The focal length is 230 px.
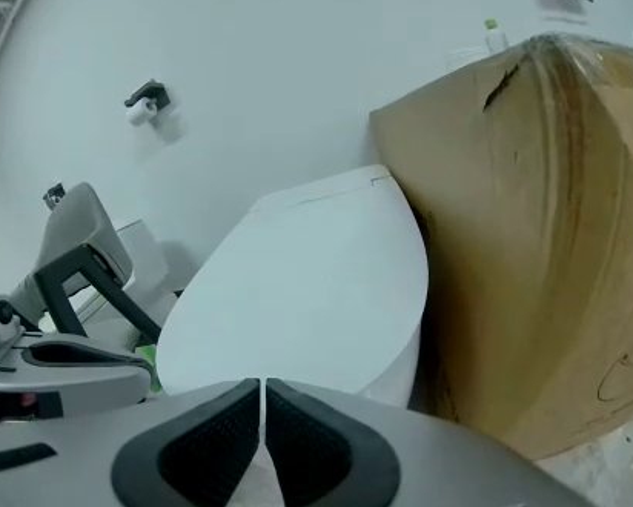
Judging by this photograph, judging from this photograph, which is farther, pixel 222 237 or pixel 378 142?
pixel 222 237

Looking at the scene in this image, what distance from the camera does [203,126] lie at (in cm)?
80.9

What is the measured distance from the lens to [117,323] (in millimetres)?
391

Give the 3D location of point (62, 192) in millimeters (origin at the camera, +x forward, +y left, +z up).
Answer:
(960, 1688, 457)

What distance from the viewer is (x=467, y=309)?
0.868ft

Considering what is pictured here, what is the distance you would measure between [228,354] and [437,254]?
0.322 meters

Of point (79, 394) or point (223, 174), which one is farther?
point (223, 174)

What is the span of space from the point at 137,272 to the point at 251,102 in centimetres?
85.8

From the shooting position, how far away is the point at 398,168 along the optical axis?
501 mm

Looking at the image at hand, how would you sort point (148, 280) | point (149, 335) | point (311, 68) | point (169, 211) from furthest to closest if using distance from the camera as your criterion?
point (169, 211) → point (148, 280) → point (311, 68) → point (149, 335)

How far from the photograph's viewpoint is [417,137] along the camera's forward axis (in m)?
0.335

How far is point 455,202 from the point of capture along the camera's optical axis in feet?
0.836

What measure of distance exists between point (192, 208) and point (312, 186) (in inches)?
26.11

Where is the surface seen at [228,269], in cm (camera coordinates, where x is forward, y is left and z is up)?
(35.5, 14.2, -2.6)

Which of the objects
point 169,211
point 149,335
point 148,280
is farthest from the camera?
point 169,211

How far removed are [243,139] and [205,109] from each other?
20.6cm

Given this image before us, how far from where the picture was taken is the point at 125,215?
1041 mm

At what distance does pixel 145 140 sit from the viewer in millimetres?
833

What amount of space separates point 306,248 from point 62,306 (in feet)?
1.231

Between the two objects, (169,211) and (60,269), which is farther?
(169,211)

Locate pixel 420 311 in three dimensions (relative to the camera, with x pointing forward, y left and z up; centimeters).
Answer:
(18.7, -8.6, -4.6)

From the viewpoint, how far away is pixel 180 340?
0.750 feet

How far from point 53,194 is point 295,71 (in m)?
1.709
